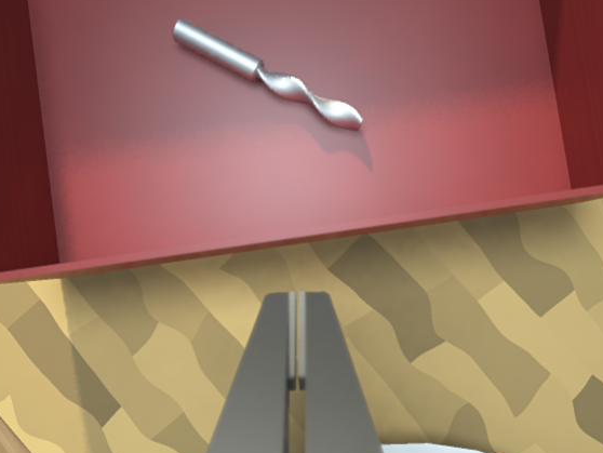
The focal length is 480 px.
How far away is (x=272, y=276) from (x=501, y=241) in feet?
0.338

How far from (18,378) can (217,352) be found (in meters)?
0.087

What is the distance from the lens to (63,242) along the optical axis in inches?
8.28

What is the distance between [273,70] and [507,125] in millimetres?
106

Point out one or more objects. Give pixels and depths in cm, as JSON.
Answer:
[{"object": "bin", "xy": [250, 159], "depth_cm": 21.1}]

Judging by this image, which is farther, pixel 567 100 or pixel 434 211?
pixel 567 100

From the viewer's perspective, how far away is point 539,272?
20.8 cm

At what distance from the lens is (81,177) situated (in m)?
0.212

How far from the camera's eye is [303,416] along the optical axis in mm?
207

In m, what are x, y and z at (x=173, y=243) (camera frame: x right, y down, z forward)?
(-0.056, 0.008, 0.209)

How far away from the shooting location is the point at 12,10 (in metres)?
0.204

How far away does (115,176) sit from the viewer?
212mm

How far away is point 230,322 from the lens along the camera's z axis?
21.0 cm

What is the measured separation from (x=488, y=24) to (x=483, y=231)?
0.305ft

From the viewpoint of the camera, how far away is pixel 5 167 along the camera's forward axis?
0.598 ft

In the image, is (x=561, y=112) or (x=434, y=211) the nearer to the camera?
(x=434, y=211)

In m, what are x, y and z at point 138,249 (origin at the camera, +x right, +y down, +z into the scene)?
(-0.071, 0.010, 0.210)
